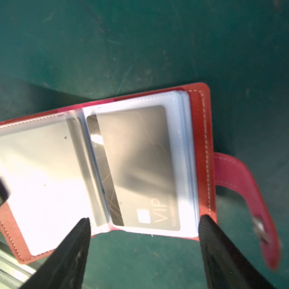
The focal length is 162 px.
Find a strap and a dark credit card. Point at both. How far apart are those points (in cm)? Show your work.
Strap: pixel (239, 180), depth ≈ 9.7 cm
Dark credit card: pixel (138, 163), depth ≈ 10.2 cm
Difference across the image ≈ 6.1 cm
Depth difference = 10.2 − 9.7 = 0.5 cm
Straight-line distance = √(difference across the image² + depth difference²) = √(6.1² + 0.5²) = 6.1 cm
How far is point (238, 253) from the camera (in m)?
0.067
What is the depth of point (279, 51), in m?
0.078
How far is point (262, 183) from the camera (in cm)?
9.8
